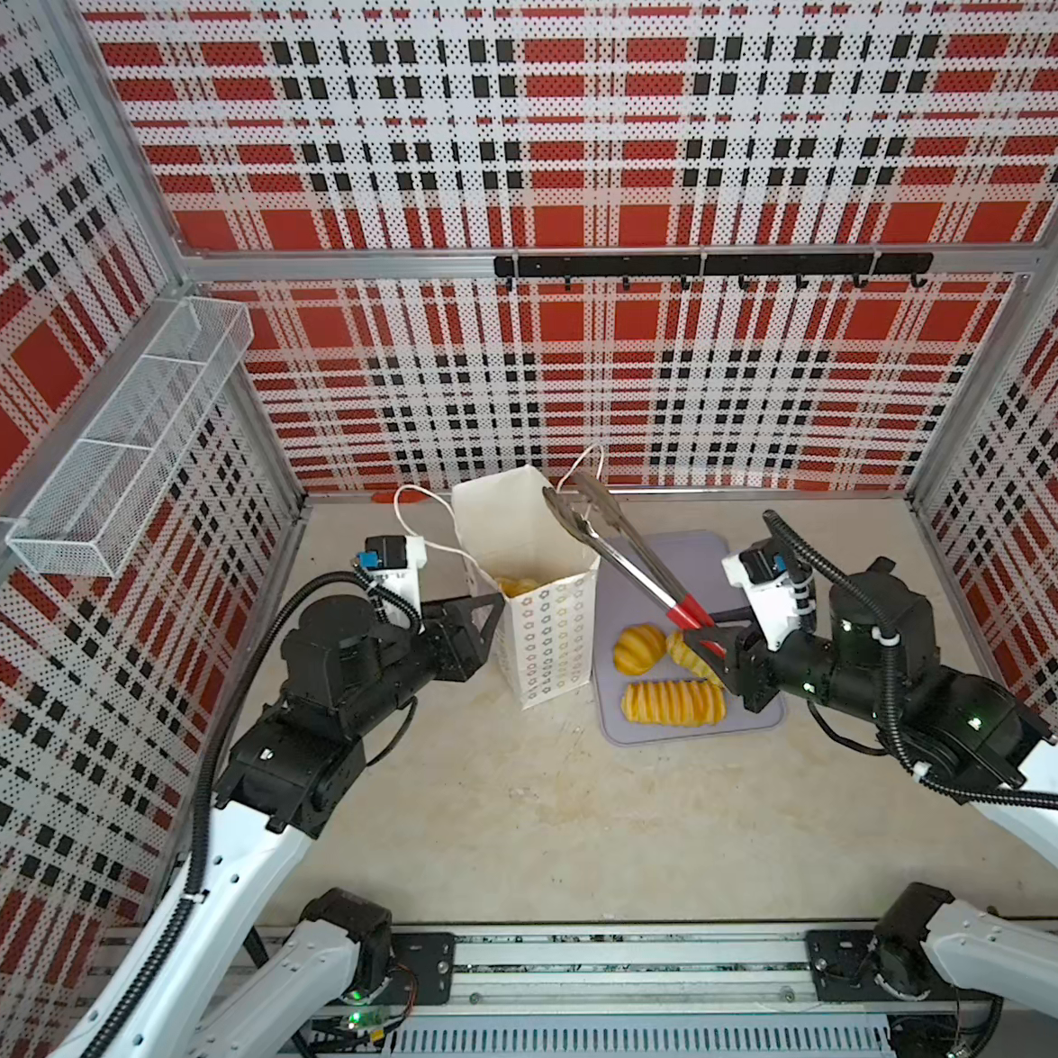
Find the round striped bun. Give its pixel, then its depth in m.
(638, 646), 0.980 m
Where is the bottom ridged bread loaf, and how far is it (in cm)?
(650, 703), 91.9 cm
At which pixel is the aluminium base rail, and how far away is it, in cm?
(548, 993), 74.1 cm
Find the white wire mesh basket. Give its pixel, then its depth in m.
(85, 519), 0.694 m
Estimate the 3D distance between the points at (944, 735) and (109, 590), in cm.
89.1
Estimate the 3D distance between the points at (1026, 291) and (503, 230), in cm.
73.9
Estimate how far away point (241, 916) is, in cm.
44.2
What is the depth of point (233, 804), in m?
0.47
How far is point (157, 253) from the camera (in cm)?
87.8
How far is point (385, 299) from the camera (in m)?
0.97
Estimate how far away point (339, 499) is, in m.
1.28
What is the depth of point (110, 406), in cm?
74.0
